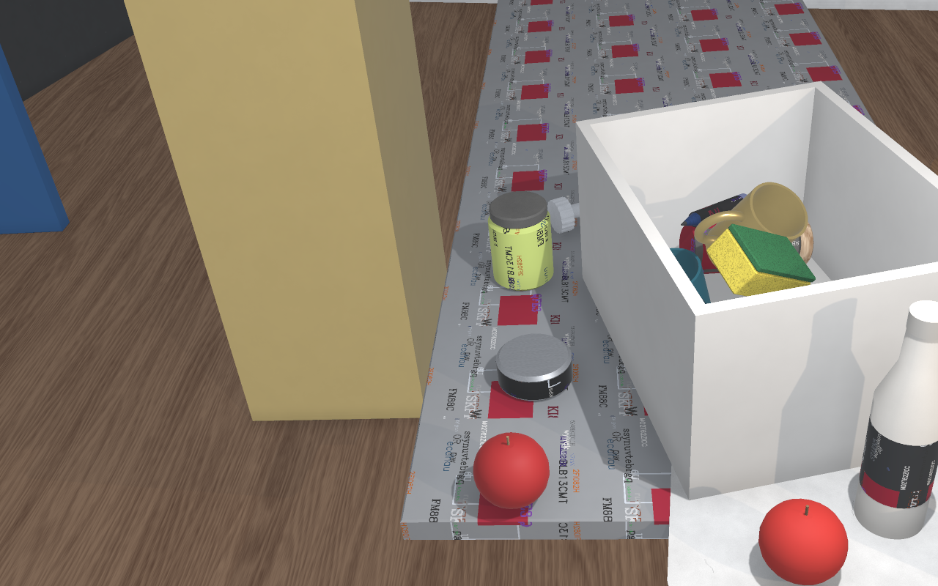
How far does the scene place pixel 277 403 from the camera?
7.584 ft

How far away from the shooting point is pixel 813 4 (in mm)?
4210

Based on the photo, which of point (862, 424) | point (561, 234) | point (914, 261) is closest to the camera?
point (862, 424)

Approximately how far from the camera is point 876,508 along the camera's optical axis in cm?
86.5

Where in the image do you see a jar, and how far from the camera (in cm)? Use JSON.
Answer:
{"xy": [520, 240], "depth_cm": 120.5}

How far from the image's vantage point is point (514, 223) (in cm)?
119.5

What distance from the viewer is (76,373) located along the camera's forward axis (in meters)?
2.589

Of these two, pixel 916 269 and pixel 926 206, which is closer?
pixel 916 269

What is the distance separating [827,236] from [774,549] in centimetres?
49.7

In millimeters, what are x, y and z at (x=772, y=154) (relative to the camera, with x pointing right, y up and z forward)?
(371, 169, 1193)

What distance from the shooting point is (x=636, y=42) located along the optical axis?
1.914 metres

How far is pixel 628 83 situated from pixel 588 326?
72.6 cm

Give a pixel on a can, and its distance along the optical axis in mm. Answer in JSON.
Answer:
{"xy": [534, 367], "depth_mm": 1071}

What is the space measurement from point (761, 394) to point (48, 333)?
2.380 metres

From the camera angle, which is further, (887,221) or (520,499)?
(887,221)

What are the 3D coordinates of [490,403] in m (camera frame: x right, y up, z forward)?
(0.024, -0.122, 1.083)

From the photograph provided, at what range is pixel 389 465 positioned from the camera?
2.185m

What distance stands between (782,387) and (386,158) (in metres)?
1.226

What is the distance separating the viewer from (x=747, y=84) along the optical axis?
5.581 feet
